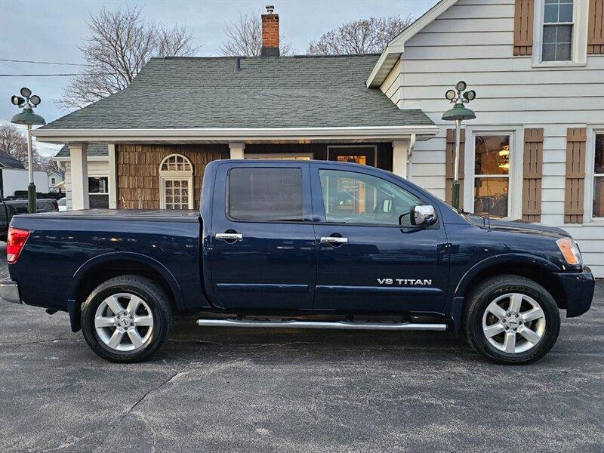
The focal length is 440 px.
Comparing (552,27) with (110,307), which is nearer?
(110,307)

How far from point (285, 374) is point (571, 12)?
338 inches

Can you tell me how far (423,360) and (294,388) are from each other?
136cm

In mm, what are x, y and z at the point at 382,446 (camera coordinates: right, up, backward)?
(499, -1367, -2727)

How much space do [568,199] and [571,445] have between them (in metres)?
6.60

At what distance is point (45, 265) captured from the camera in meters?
3.99

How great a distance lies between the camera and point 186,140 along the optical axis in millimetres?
7988

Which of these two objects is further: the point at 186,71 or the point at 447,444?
the point at 186,71

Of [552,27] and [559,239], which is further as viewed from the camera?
[552,27]

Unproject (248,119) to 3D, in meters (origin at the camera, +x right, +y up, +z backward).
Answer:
(-1.00, 2.01, -8.25)

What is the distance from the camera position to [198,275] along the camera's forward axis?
4.01 meters

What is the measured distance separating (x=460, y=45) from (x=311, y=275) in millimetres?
6432

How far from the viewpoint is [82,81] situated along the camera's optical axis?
2803 cm

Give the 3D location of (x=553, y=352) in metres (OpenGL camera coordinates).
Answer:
(2.53, -1.26, -4.41)

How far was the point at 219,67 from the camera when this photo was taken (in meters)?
11.7

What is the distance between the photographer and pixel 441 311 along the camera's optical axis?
4.01 metres

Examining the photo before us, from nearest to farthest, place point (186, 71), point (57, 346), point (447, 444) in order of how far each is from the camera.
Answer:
1. point (447, 444)
2. point (57, 346)
3. point (186, 71)

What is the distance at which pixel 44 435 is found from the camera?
112 inches

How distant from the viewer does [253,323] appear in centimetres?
404

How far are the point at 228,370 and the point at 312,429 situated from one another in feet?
4.01

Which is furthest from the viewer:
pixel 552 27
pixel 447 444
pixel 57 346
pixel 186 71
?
pixel 186 71

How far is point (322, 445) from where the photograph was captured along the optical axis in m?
2.73

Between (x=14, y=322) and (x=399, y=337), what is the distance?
4.78 metres
